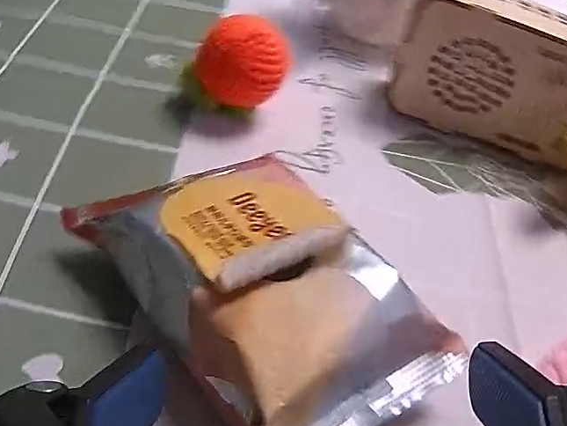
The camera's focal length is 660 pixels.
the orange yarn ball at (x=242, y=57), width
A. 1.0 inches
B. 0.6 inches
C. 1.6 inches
C
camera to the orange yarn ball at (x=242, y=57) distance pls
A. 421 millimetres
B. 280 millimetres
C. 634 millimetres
B
